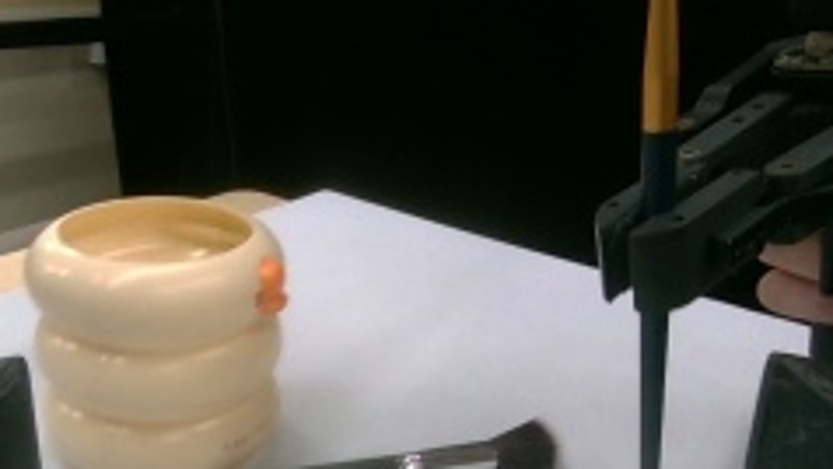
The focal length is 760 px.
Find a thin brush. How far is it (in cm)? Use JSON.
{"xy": [519, 453], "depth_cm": 33.3}
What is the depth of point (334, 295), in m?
0.498
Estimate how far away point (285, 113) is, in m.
1.378
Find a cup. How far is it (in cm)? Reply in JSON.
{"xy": [155, 271], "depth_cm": 27.2}
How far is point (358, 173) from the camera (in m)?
1.263
